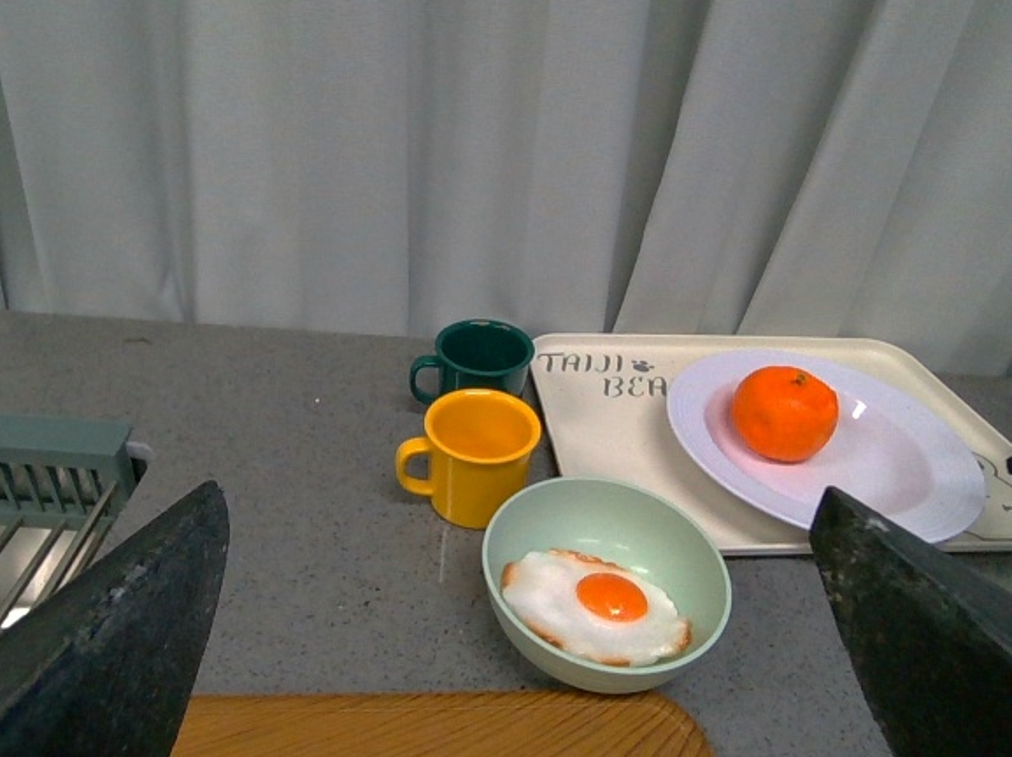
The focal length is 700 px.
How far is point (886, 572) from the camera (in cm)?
8.3
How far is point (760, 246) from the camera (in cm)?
64.1
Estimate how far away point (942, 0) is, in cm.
50.0
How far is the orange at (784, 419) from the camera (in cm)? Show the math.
True size ≈ 7.3 cm
Edges: (784, 367), (784, 461)
Size in pixels = 461 − 367 = 94 px
Depth = focal length × true size / size in pixels = 700 × 7.3 / 94 = 54.4 cm
